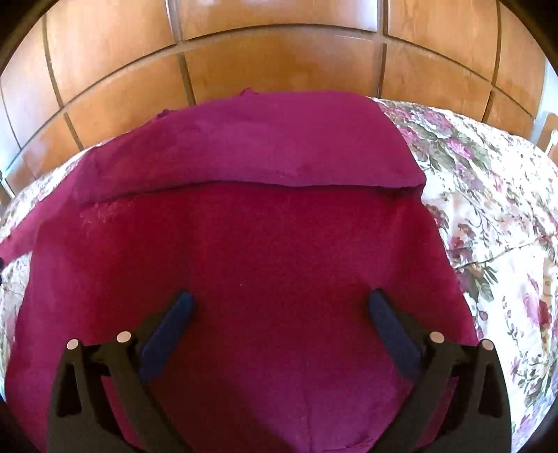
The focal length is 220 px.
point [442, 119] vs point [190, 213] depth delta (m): 0.129
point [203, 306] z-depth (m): 0.100
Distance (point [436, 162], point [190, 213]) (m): 0.261
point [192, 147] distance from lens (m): 0.160
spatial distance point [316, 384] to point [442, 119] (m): 0.437
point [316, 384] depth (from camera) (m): 0.076
